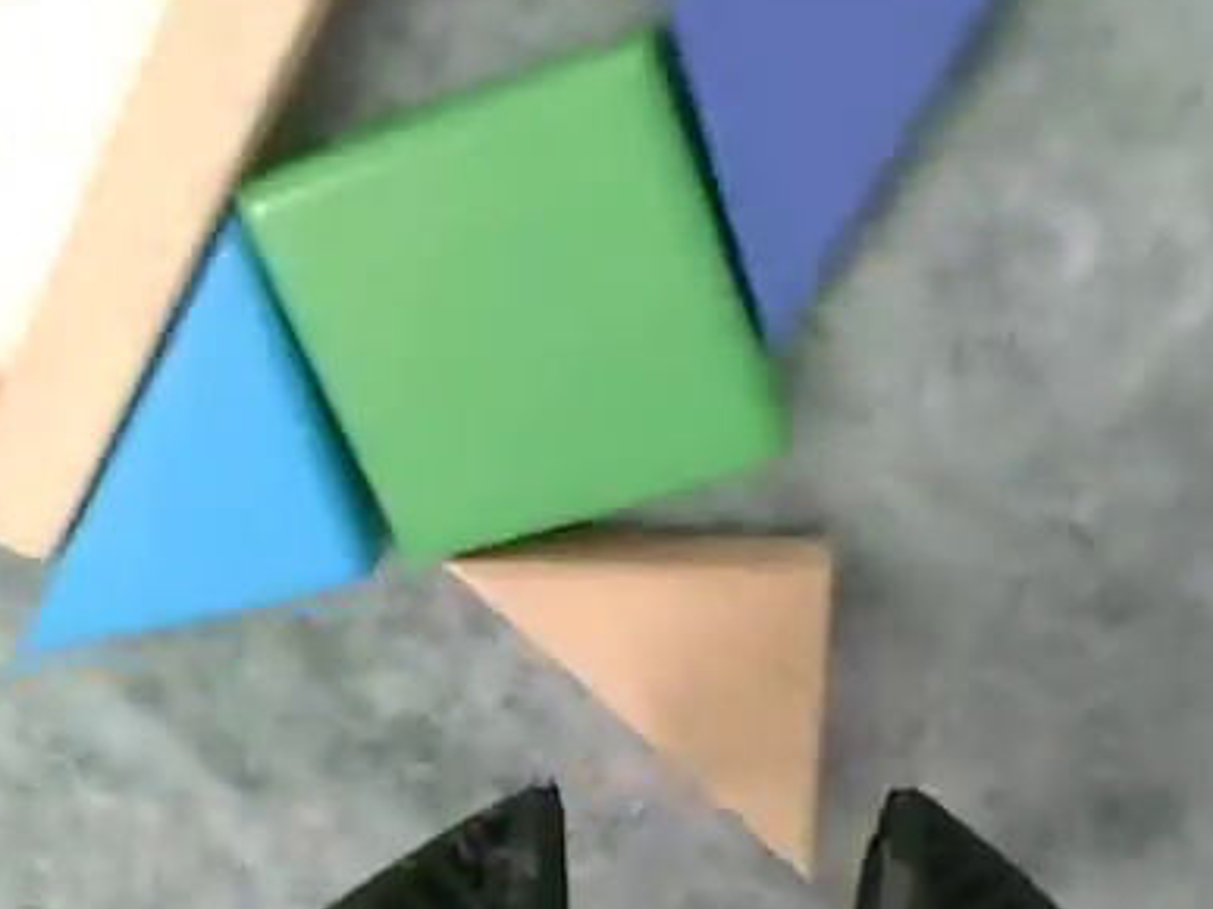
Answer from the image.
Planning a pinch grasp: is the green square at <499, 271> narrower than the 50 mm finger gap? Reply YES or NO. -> YES
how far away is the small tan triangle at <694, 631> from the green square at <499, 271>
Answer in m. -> Around 0.037 m.
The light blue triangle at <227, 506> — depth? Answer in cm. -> It's roughly 12.4 cm from the lens.
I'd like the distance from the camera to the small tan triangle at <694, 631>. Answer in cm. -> The camera is 12.9 cm from the small tan triangle at <694, 631>.
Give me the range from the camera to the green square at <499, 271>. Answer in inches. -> Looks like 4.4 in.
